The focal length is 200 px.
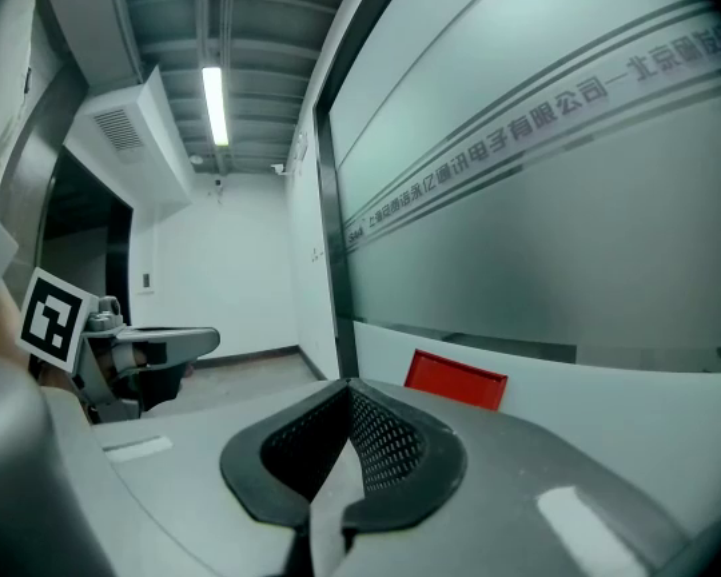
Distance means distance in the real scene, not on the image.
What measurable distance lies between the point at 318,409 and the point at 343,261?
1.281 meters

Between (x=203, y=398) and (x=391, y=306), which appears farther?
(x=203, y=398)

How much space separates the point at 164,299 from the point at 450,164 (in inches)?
147.92

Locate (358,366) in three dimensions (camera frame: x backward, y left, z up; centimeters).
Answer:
(-133.8, 1.0, -53.7)

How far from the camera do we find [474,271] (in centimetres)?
54.3

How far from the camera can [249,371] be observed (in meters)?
2.457

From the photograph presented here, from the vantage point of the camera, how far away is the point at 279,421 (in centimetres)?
6.7

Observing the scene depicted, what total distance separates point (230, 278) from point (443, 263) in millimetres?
3196

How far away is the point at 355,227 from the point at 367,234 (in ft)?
0.485

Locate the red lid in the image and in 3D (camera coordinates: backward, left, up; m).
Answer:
(457, 378), at (-0.605, -0.320, -0.296)

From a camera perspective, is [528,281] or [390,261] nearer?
[528,281]

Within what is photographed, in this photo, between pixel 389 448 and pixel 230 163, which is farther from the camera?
pixel 230 163

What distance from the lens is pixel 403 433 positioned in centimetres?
7.1

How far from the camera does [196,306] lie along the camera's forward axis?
2.550 m

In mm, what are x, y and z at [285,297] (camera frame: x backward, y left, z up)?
(-3230, 1259, -150)

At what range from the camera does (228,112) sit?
67.81 inches

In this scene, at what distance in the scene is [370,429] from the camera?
0.088m

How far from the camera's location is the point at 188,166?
228.9 cm
